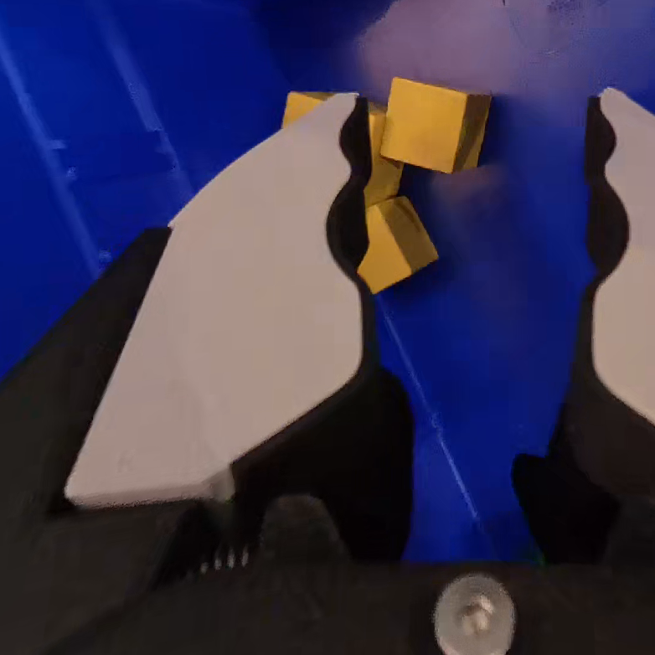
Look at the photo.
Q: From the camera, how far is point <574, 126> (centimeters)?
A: around 15.7 centimeters
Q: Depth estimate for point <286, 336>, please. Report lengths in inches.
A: around 3.2 inches
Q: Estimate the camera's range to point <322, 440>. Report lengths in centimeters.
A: around 7.5 centimeters
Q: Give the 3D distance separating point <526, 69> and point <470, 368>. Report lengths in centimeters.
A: around 8.4 centimeters
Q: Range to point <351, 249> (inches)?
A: around 4.0 inches
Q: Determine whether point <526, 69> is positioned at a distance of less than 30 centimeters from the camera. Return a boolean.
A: true
